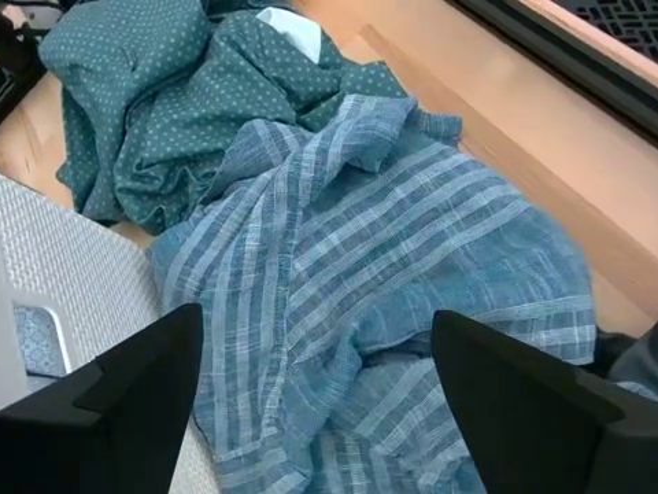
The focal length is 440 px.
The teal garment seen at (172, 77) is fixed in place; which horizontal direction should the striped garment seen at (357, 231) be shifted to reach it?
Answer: Left
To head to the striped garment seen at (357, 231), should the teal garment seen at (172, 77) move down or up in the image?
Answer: Down
